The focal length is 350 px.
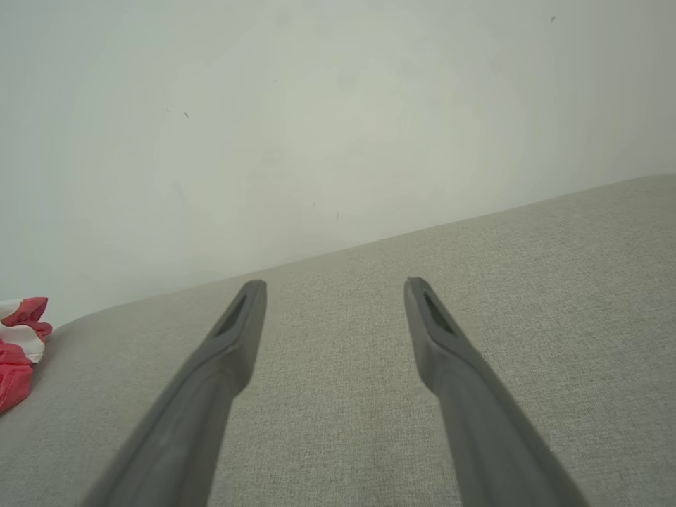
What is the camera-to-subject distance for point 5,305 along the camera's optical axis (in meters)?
0.455

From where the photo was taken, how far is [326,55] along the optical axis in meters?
0.515

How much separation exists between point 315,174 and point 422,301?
52.6 centimetres

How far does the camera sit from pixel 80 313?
31.42 inches

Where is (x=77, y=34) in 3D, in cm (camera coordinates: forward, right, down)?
(53.9, -41.8, -35.1)

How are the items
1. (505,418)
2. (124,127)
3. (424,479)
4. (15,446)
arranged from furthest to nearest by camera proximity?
1. (124,127)
2. (15,446)
3. (424,479)
4. (505,418)

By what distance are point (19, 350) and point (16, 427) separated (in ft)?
0.413

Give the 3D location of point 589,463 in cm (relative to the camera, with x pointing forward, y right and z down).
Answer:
(16.7, 12.7, 10.7)

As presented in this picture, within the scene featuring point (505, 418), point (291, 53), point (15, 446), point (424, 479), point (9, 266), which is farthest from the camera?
point (9, 266)

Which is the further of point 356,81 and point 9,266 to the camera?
point 9,266

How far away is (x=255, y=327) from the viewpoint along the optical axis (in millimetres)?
95

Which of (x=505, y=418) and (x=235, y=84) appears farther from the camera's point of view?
(x=235, y=84)

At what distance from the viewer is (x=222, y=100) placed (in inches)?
22.03

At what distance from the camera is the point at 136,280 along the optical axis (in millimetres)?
737

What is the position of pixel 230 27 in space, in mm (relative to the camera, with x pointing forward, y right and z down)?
(513, -161, -340)

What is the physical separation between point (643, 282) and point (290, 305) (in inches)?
12.28

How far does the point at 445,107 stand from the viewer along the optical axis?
527mm

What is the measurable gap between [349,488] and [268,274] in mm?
325

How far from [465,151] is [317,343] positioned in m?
0.414

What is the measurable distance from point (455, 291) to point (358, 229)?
34.2 cm

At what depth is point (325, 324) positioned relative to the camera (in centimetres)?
32.2

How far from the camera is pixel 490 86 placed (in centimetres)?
50.7
